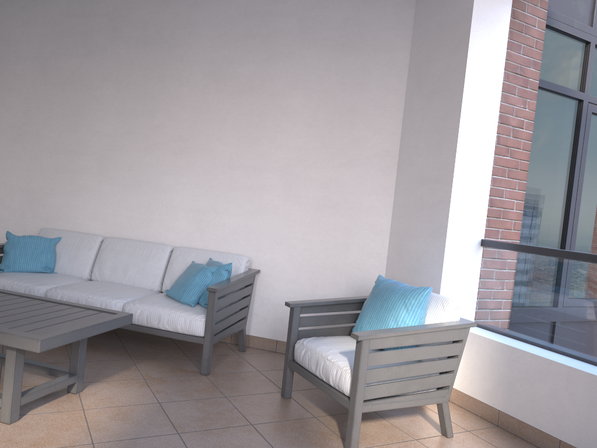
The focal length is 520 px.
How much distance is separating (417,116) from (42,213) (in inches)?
138

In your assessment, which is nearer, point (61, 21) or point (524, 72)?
point (524, 72)

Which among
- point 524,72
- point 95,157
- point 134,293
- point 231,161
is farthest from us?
point 95,157

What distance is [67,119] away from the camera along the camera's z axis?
475 cm

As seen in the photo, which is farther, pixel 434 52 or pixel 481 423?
pixel 434 52

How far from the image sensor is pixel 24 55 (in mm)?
4886

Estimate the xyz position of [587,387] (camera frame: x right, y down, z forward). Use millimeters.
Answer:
(1489, 838, 2660)

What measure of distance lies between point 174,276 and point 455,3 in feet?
9.39

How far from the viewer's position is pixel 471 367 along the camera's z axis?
3327 millimetres

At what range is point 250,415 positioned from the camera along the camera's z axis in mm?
2896

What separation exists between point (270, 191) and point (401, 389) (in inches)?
79.9

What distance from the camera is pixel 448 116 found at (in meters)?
3.47

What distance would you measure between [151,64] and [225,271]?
2.04 meters

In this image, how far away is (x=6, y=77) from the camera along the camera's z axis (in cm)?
495

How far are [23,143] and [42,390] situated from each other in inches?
119

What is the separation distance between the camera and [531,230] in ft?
14.0

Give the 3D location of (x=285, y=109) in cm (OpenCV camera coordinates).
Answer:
(-11, -92, 416)

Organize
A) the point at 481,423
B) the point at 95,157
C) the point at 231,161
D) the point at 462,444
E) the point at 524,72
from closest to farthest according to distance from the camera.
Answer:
the point at 462,444 → the point at 481,423 → the point at 524,72 → the point at 231,161 → the point at 95,157

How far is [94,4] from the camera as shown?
4665mm

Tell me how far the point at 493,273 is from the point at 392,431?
4.23 ft

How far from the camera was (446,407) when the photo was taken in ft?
9.35

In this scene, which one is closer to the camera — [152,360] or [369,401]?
[369,401]

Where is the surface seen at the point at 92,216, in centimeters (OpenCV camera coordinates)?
(-186, -7, 467)
